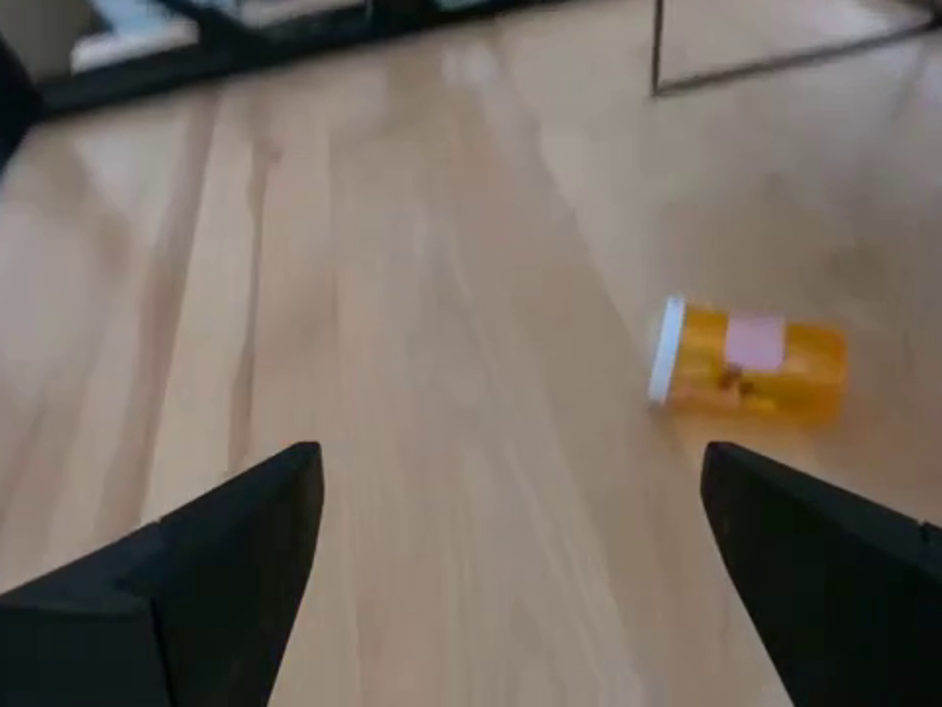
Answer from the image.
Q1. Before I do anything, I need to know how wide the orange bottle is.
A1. ~0.040 m

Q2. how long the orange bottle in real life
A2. ~0.070 m

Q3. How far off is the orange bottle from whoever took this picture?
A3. ~0.243 m

